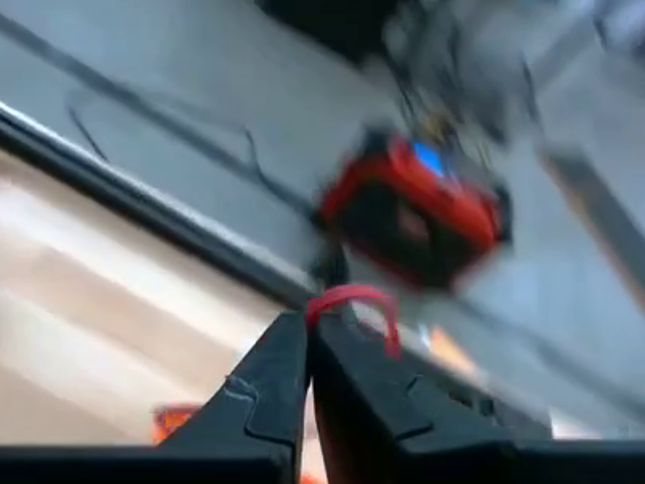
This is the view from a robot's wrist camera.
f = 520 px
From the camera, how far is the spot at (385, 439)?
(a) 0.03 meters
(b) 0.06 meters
b
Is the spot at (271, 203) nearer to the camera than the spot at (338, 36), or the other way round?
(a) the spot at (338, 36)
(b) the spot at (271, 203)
b
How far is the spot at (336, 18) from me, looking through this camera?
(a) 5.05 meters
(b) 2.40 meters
b
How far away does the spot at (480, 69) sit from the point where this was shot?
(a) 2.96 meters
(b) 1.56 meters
a
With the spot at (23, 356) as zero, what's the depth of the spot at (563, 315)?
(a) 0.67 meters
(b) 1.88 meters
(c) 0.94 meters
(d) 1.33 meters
b
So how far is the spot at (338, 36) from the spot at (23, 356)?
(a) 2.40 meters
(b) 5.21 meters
a
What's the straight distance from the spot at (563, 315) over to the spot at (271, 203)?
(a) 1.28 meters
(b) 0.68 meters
a
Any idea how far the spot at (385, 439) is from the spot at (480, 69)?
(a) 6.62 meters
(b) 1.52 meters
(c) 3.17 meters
c
